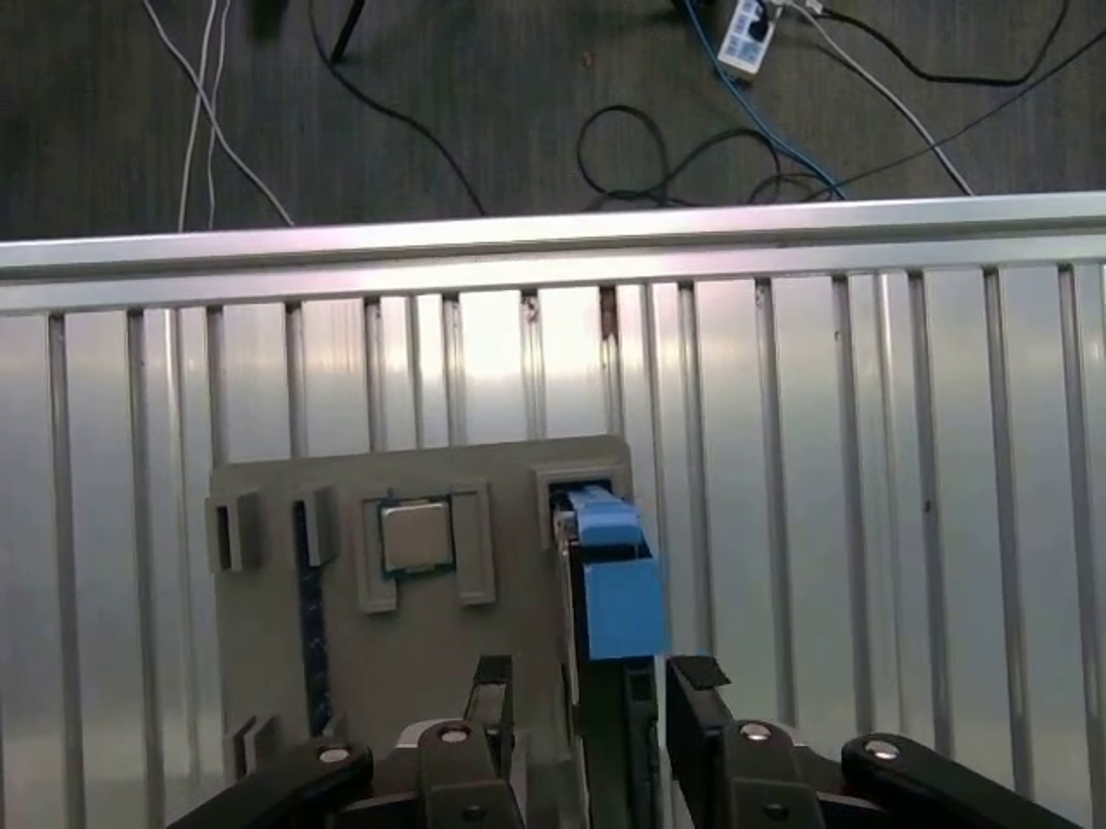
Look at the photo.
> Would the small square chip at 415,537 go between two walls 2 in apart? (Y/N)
Y
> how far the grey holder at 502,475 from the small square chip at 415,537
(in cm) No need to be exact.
Around 5 cm
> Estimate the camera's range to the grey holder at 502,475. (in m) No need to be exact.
Around 0.34 m
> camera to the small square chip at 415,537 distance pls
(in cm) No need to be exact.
Around 33 cm
